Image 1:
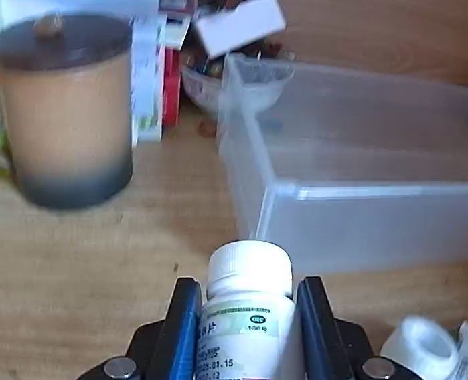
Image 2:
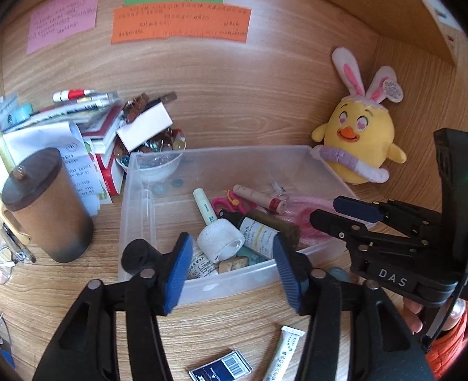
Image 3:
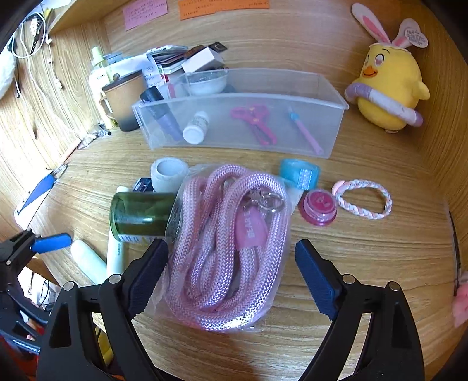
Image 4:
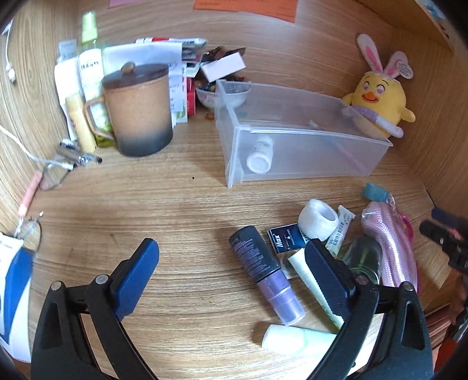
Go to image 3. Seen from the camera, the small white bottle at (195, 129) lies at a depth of 21.2 cm.
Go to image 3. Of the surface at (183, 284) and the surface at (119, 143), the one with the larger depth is the surface at (119, 143).
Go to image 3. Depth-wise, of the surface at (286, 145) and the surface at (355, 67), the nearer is the surface at (286, 145).
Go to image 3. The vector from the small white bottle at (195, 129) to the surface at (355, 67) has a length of 38.4 cm.
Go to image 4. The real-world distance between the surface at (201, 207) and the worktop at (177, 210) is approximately 2.6 cm.
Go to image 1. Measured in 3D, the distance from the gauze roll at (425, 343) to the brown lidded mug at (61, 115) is 23.4 cm.
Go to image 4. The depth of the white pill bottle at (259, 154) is 18.8 cm.
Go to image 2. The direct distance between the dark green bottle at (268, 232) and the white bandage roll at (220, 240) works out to 4.3 cm.
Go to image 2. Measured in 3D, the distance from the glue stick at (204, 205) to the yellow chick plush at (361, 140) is 28.7 cm.
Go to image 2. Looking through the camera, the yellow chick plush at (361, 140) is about 27.2 cm away.
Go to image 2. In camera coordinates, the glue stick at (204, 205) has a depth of 23.6 cm.
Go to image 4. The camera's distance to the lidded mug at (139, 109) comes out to 18.1 cm.
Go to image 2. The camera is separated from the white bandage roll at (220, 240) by 15.8 cm.
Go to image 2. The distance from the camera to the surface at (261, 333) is 14.7 cm.
